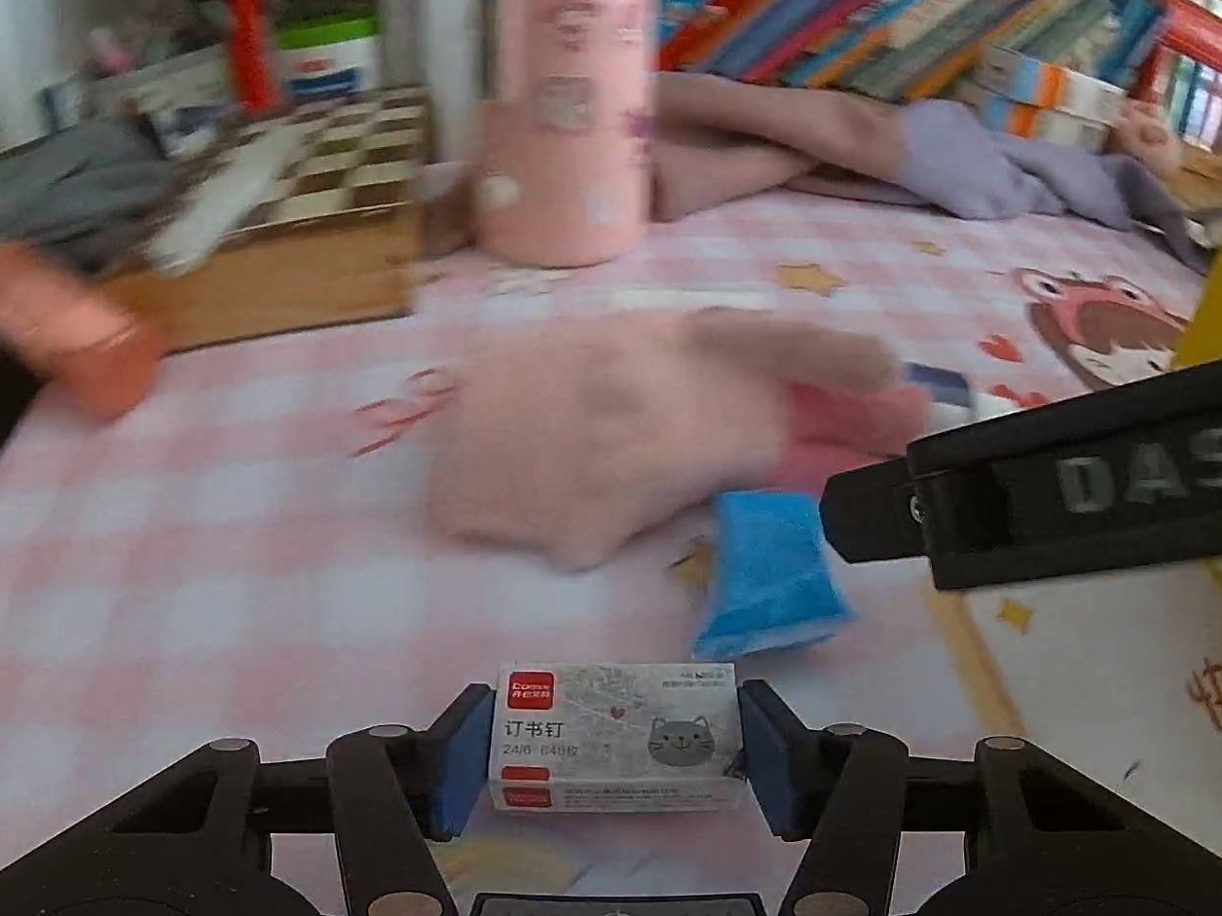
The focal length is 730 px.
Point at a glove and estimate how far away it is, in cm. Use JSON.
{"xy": [619, 435], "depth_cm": 19.7}
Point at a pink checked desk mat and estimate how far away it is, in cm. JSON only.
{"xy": [181, 532], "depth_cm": 20.7}
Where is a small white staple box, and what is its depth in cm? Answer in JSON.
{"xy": [616, 742], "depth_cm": 13.4}
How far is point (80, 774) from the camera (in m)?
0.147
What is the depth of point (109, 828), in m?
0.064
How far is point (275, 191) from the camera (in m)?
0.291
